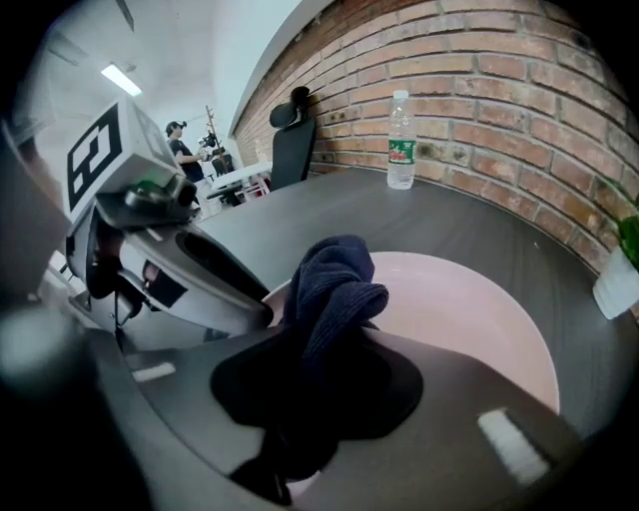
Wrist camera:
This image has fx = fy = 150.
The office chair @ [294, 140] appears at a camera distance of 0.60 meters.
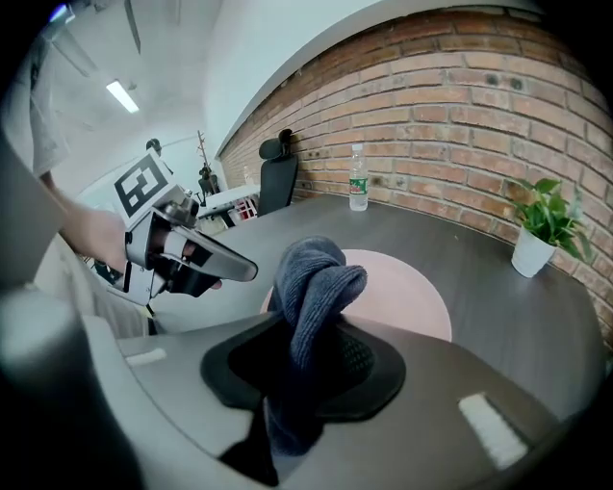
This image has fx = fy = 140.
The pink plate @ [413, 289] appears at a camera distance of 0.18 meters.
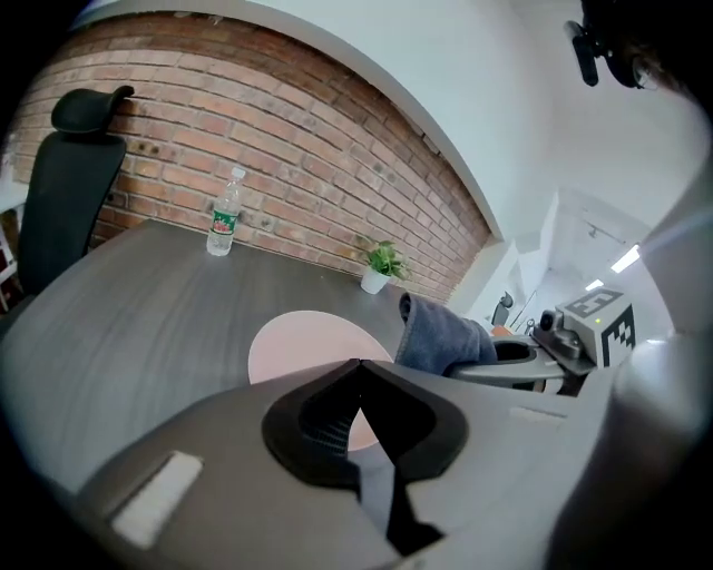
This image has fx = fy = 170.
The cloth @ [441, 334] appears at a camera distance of 0.13 meters.
